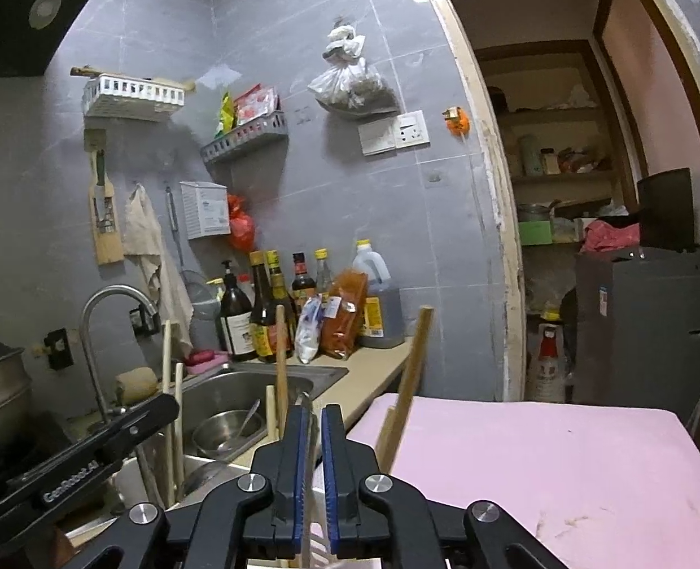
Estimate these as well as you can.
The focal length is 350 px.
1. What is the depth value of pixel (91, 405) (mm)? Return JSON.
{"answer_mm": 563}
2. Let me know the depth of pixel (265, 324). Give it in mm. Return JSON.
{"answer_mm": 782}
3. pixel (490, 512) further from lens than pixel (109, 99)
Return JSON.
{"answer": false}
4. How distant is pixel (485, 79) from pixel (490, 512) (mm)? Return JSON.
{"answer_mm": 2294}
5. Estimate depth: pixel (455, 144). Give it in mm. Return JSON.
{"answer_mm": 732}
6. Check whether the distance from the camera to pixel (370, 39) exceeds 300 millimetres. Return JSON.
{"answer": true}
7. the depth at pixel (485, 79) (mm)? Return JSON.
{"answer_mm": 1750}
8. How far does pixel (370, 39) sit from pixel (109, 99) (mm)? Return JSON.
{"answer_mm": 657}
